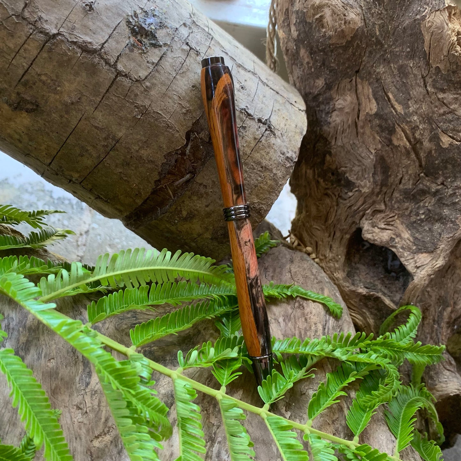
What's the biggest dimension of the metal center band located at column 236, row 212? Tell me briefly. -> I'd say 0.4 in.
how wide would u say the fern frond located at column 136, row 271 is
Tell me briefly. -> Maybe 0.6 in.
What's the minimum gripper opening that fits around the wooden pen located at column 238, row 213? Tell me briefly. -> That'd be about 0.4 in.
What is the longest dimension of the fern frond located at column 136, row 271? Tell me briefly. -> That's around 2.8 in.
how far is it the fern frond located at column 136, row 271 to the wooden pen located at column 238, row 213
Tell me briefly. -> That's roughly 1.8 in.
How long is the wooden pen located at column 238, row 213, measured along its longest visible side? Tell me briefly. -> I'd guess 5.2 in.
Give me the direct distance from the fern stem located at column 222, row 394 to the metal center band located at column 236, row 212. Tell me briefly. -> Straight line: 2.8 in.
